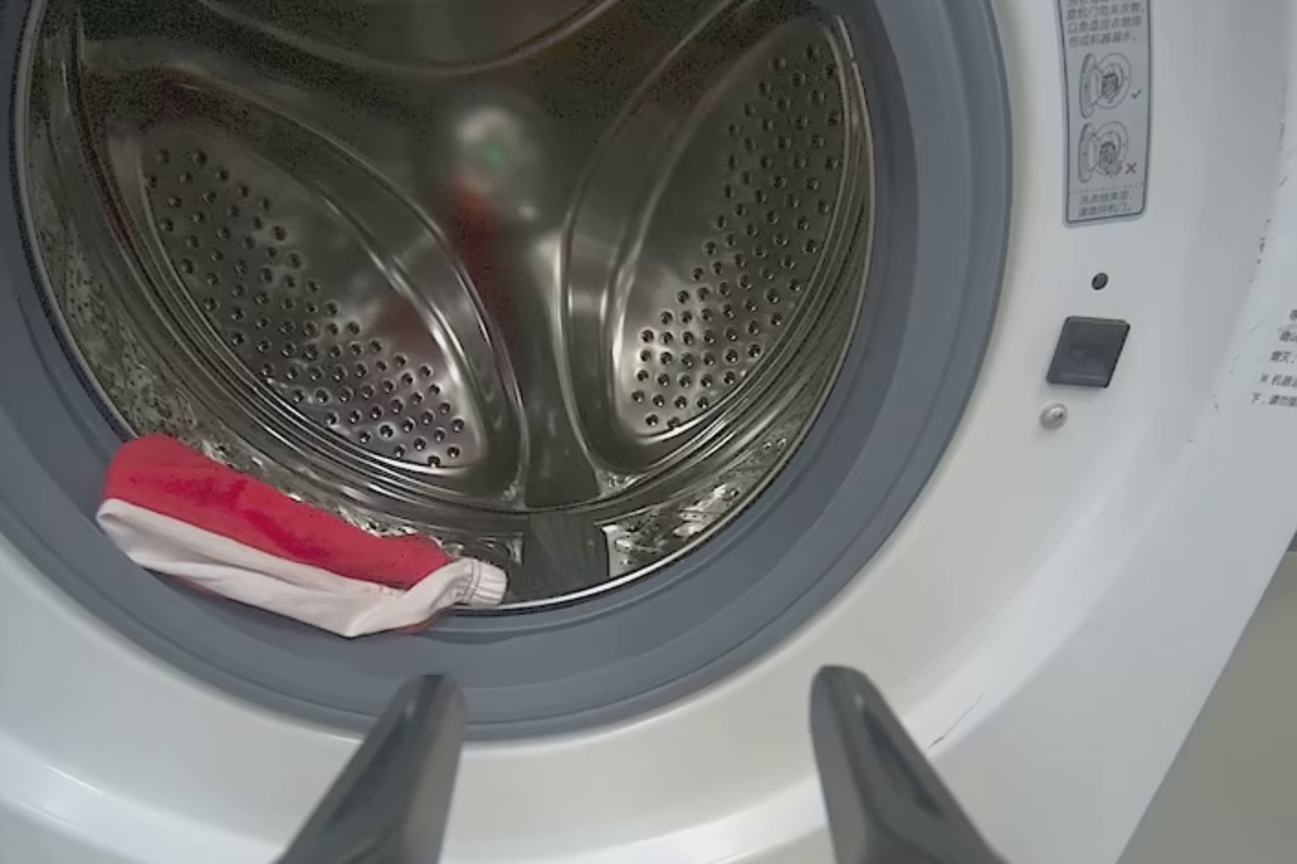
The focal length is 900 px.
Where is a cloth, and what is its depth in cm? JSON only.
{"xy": [204, 523], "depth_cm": 33.1}
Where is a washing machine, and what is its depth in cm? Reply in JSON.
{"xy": [954, 276], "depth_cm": 27.4}
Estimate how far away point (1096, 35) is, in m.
0.243
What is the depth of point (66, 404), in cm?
30.7
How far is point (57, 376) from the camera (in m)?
0.307
